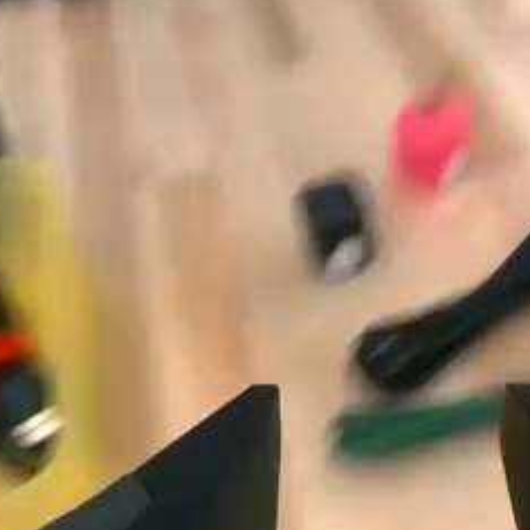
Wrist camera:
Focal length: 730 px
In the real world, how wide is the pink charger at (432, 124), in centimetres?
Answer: Close to 3.7 centimetres.
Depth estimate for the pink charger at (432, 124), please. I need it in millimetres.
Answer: Depth: 381 millimetres.
